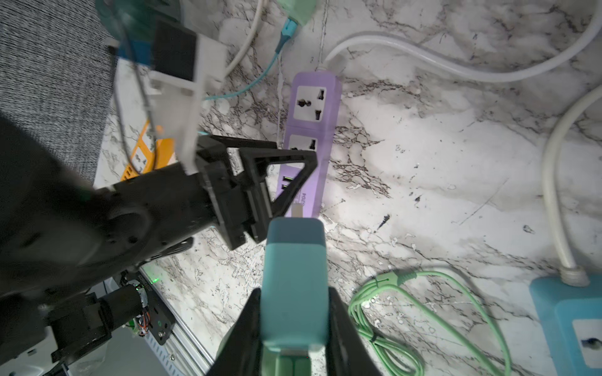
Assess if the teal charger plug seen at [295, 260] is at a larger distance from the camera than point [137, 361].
No
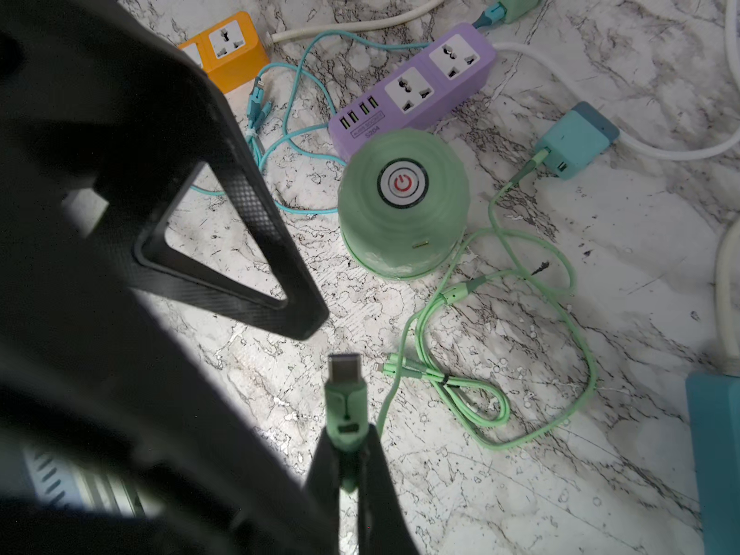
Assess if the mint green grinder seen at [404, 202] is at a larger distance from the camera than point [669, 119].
No
